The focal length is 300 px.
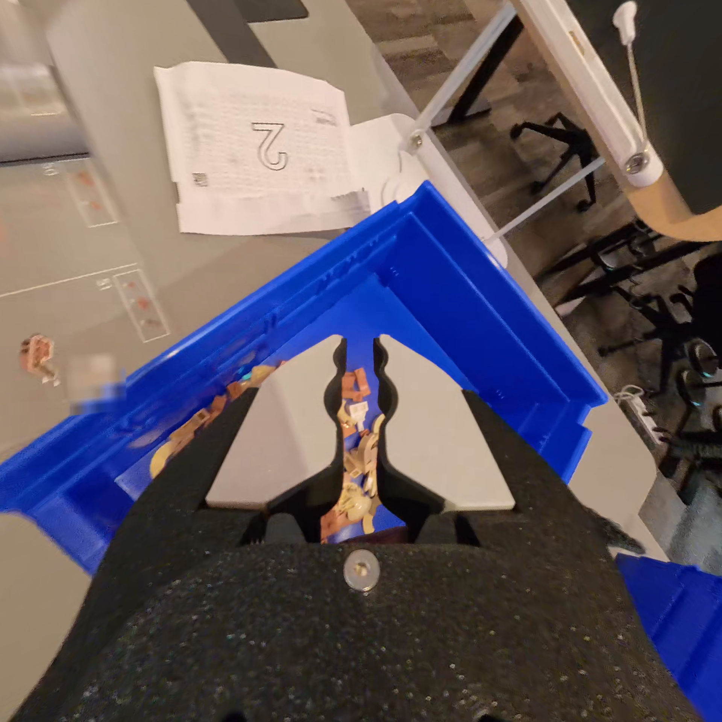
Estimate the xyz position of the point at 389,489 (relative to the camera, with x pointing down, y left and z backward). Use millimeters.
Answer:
(31, -7, -73)

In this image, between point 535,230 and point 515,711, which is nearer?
point 515,711

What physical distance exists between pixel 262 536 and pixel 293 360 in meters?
0.058

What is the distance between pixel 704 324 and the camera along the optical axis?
4.563ft

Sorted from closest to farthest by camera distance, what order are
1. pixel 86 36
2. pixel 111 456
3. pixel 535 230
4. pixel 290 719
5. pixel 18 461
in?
pixel 290 719, pixel 18 461, pixel 111 456, pixel 86 36, pixel 535 230

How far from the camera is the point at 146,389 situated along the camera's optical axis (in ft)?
0.464

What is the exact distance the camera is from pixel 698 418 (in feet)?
6.216

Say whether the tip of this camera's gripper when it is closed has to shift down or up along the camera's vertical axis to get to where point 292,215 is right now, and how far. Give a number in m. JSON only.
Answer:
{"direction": "up", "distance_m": 0.119}

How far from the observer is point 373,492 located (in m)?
0.246

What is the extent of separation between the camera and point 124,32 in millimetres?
268

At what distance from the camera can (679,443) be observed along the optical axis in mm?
1639

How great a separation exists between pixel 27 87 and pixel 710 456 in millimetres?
2680

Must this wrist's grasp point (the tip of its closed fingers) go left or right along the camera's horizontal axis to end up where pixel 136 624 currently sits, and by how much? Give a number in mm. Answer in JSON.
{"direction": "left", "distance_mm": 32}

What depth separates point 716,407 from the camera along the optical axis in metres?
1.990

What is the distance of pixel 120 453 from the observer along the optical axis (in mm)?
171

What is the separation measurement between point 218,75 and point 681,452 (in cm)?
244.1

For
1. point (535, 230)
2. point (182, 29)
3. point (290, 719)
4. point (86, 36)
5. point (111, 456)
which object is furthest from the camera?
point (535, 230)

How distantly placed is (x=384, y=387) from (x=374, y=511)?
186 millimetres

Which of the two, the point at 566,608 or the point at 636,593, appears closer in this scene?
the point at 566,608

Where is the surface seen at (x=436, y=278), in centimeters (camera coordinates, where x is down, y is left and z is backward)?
(-7.0, -6.4, -25.7)

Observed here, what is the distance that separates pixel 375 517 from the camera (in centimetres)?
24.9

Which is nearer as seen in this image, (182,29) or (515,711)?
(515,711)

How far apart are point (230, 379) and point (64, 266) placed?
0.139 metres

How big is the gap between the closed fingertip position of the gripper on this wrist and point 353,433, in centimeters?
13.0

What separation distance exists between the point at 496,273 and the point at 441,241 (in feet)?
0.159

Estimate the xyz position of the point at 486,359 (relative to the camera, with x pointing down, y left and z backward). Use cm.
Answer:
(-0.2, -11.5, -27.6)

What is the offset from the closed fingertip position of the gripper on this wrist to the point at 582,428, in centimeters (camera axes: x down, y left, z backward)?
(5.8, -16.0, -7.4)
